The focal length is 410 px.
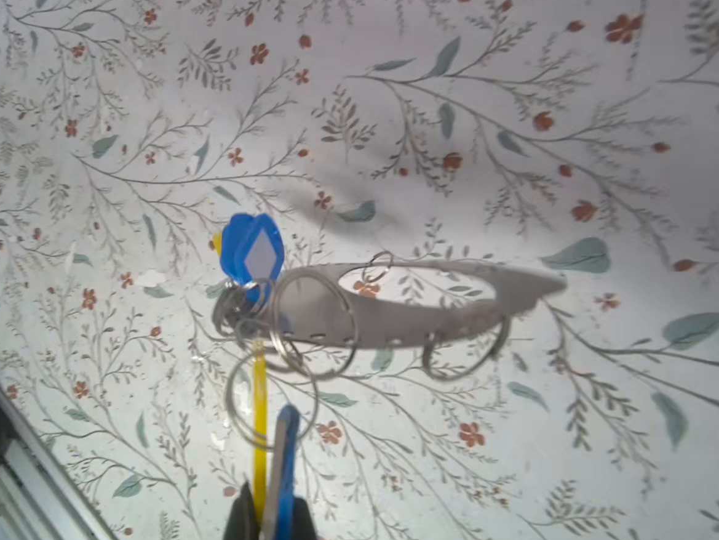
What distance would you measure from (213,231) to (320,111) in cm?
11.9

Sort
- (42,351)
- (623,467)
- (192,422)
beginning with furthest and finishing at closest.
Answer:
(42,351)
(192,422)
(623,467)

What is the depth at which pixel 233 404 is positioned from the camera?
0.296m

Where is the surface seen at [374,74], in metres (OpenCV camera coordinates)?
(0.007, -0.129, 0.307)

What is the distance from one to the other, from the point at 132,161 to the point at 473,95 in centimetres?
27.9

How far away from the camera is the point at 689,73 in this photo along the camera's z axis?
271 millimetres

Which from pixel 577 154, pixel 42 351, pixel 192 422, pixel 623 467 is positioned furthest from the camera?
pixel 42 351

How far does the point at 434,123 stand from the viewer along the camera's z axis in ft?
0.966

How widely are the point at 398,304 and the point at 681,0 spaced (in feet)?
0.717

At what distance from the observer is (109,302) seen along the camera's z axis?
331mm

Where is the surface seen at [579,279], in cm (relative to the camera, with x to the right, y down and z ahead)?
(12.0, 0.6, 26.8)

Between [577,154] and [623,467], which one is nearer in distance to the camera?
[623,467]

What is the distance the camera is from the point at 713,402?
0.250m

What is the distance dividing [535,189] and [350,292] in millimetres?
125

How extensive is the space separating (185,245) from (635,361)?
11.94 inches

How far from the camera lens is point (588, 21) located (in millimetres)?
284

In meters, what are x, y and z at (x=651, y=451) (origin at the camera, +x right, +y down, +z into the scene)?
(0.148, 0.090, 0.251)

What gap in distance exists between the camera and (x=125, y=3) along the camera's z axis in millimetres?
366

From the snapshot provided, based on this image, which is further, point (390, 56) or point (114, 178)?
point (114, 178)

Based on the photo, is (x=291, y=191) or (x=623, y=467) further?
(x=291, y=191)

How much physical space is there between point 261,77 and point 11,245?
12.04 inches

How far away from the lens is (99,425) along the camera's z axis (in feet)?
1.047

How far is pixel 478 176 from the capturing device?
285mm
